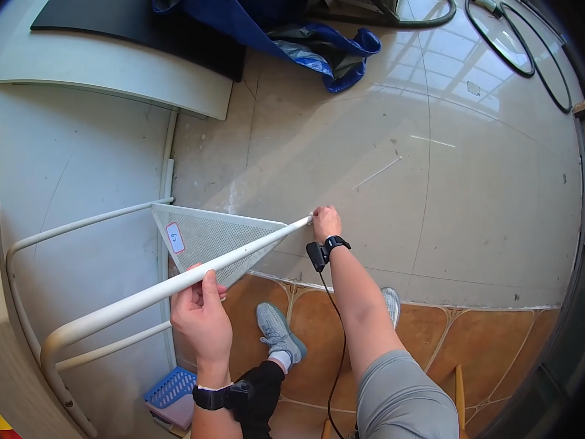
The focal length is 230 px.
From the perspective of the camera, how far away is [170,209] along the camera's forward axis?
0.653 metres

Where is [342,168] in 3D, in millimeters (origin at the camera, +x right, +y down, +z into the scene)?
(157, -156, 670)

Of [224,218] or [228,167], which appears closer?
[224,218]

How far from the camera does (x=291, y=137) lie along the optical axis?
0.695 meters

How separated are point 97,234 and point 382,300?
0.932 meters

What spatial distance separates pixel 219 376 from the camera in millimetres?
235

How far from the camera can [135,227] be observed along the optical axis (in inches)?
28.71

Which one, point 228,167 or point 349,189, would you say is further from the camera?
point 228,167

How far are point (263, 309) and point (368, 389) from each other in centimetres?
55.4

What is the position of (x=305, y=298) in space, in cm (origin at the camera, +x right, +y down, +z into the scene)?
(4.7, 26.2, 71.9)

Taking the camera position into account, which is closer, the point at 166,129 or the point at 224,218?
the point at 224,218

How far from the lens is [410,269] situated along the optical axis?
64.9 centimetres

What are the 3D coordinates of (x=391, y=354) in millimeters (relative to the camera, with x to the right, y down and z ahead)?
(138, 179, 243)

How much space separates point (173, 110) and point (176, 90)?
278 millimetres

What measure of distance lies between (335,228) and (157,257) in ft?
2.455

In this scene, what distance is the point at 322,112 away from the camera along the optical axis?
662 mm

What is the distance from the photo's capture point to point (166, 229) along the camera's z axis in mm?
665

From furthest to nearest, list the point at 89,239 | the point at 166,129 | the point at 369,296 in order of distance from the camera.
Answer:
the point at 166,129 > the point at 89,239 > the point at 369,296

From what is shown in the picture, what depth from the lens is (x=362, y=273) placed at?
16.32 inches

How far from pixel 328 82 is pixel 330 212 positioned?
0.392 m

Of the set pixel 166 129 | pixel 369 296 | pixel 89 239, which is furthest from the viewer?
pixel 166 129

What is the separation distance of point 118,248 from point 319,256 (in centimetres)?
77.3

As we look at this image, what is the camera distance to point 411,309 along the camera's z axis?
64.2 cm
